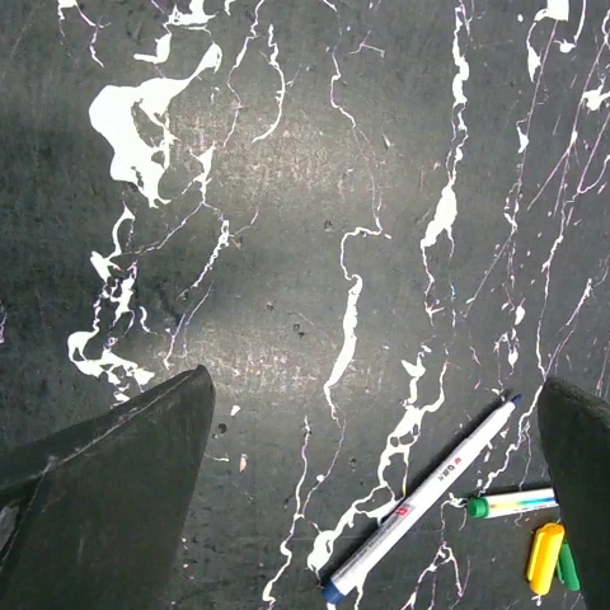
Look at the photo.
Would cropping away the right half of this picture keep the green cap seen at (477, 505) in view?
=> No
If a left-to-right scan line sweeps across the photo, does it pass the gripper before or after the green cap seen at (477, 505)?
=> Before
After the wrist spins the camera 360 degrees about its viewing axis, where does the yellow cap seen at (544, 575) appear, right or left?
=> Right
